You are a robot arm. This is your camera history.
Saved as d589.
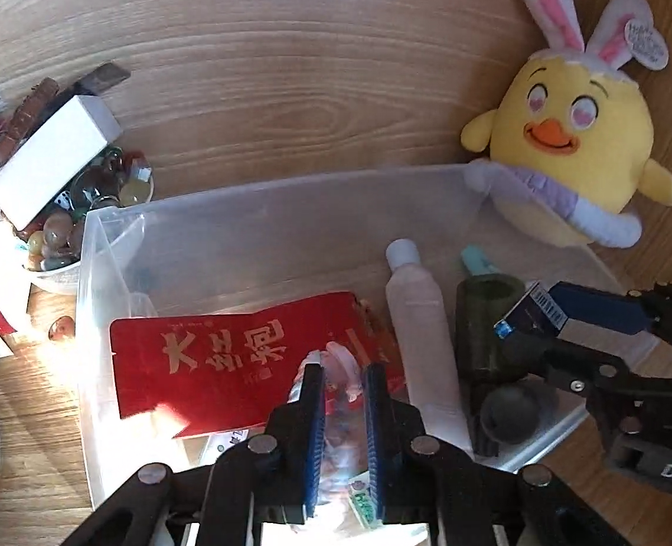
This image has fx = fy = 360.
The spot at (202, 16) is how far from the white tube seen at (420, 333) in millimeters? 234 millimeters
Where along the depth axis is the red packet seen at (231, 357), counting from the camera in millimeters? 145 millimeters
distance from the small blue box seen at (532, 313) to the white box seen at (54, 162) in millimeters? 248 millimeters
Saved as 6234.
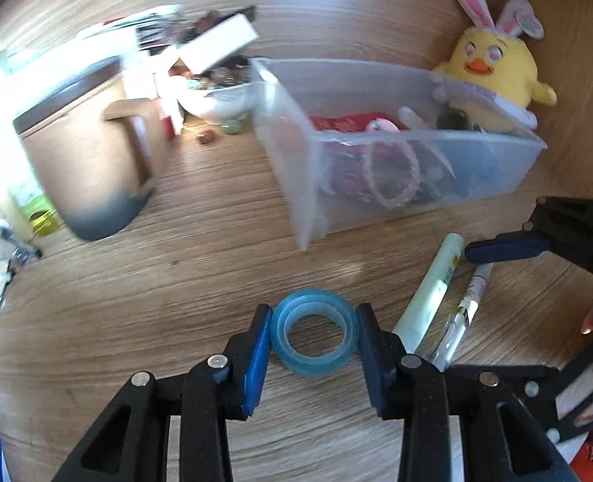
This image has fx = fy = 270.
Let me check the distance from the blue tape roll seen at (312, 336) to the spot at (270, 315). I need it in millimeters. 30 millimeters
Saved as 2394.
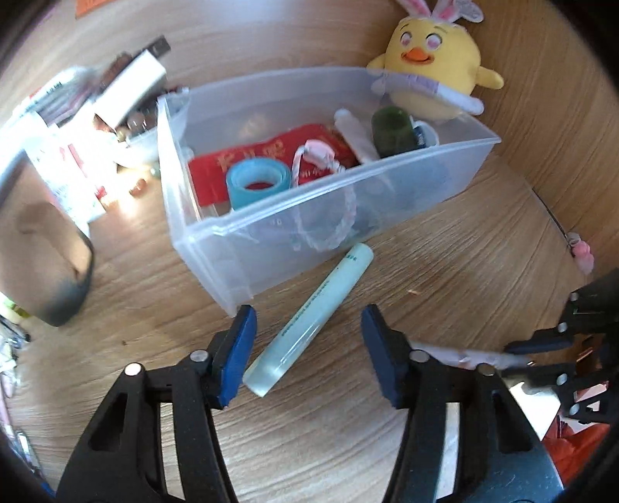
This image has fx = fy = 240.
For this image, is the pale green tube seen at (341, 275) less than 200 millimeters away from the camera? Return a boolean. true
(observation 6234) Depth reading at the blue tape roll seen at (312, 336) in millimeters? 130 millimeters
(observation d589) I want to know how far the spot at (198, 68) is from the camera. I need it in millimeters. 203 millimeters
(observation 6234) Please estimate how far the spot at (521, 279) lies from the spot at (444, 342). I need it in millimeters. 104 millimeters
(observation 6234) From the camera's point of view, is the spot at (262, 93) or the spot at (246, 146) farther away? the spot at (246, 146)
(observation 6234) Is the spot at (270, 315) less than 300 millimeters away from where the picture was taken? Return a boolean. true
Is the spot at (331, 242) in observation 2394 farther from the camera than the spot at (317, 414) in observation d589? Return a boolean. true
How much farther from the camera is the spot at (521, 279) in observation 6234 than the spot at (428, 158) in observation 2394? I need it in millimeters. 42 millimeters
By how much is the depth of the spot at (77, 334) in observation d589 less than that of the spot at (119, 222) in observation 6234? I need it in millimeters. 63 millimeters
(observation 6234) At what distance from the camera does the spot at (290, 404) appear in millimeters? 108 millimeters
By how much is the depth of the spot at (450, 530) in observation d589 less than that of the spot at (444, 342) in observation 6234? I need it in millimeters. 73 millimeters
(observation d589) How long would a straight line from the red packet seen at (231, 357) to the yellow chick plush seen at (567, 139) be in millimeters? 272 millimeters
